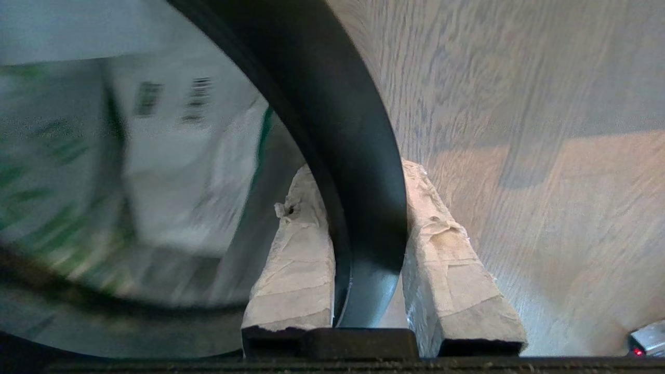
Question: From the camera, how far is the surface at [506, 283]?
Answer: Approximately 71.5 centimeters.

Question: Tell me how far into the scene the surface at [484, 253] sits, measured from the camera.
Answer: Approximately 65.7 centimeters.

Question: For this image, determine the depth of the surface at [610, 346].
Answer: Approximately 87.3 centimeters.

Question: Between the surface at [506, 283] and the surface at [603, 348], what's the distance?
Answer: Approximately 42.1 centimeters.

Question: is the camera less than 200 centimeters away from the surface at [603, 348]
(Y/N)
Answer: Y.

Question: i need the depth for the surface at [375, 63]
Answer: Approximately 44.5 centimeters.

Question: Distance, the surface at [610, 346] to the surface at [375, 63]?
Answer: Approximately 99.0 centimeters.

